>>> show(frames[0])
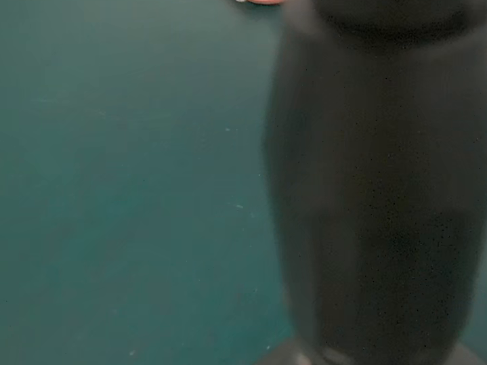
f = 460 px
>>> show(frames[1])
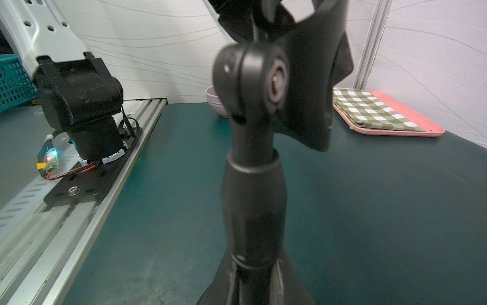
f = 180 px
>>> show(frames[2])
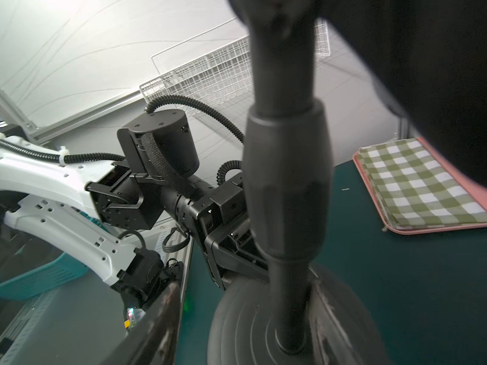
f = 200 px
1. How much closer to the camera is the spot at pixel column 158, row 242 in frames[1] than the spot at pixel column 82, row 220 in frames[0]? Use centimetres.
5.4 centimeters
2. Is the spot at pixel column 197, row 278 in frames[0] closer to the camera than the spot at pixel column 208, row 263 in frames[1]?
No
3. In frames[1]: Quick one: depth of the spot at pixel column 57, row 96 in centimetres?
22.8 centimeters
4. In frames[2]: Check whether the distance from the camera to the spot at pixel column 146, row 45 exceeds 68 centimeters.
No
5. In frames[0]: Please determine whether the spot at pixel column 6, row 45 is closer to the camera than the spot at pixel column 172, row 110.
No
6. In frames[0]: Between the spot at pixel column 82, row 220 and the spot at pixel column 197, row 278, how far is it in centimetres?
7.6 centimeters
